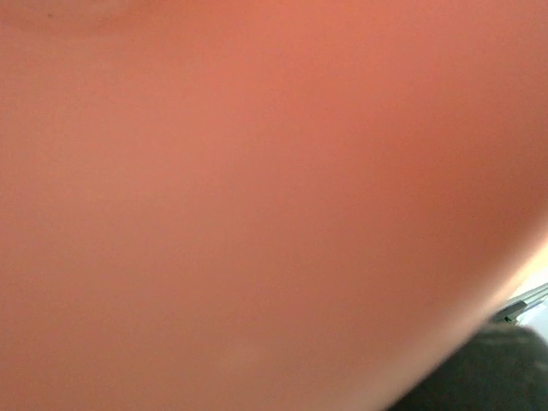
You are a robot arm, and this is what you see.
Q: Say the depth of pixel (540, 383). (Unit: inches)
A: 1.1 inches.
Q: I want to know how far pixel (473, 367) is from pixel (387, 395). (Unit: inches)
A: 0.3 inches.
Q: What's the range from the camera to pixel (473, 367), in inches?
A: 1.2 inches.
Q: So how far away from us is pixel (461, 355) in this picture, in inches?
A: 1.2 inches.
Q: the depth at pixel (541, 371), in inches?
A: 1.2 inches.
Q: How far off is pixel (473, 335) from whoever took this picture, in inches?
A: 1.3 inches.
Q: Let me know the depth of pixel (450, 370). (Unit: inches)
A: 1.2 inches.
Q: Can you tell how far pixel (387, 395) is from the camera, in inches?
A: 1.1 inches.
